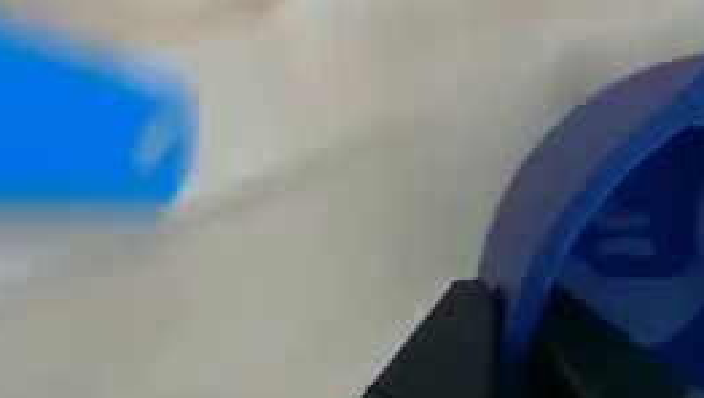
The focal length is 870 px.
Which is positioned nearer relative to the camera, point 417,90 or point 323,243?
point 323,243

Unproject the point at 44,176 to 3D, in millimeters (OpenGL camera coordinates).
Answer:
(-64, 5, -189)

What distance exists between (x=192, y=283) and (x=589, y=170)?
0.160 metres

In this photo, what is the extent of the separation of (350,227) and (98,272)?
0.242 feet

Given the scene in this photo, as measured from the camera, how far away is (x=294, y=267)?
24.9 cm

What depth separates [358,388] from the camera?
25.6 cm

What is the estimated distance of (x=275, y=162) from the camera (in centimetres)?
24.9

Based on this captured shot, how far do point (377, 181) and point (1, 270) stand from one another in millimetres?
108

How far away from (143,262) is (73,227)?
1.9cm

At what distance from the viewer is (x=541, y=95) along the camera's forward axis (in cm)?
30.4

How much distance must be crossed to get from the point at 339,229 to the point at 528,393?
0.170 m

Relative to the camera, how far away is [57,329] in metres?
0.216

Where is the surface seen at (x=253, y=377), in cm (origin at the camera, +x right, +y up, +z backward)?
(-2.6, -4.8, -24.0)

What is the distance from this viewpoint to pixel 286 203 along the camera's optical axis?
0.249 meters

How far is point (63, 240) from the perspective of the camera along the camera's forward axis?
218 mm

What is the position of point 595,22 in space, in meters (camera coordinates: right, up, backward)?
(0.093, 0.067, -0.322)

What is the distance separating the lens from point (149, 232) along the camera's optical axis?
229 mm

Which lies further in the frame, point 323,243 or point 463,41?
point 463,41

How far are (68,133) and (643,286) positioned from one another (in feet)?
0.416

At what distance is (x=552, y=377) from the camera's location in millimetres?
83
